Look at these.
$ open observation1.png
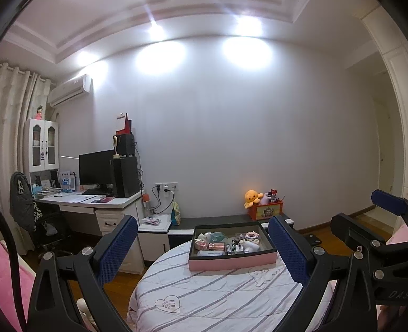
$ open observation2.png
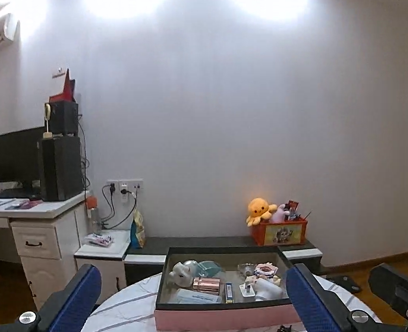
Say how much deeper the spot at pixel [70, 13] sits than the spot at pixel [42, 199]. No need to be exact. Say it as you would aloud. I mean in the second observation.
twenty-four centimetres
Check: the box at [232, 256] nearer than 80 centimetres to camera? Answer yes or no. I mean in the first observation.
yes
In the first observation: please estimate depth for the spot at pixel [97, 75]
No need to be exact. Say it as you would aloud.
one hundred fifty-eight centimetres
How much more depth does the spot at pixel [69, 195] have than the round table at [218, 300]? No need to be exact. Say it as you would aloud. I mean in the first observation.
one hundred ten centimetres
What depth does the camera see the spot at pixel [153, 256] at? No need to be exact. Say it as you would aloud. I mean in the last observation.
one hundred twenty-six centimetres
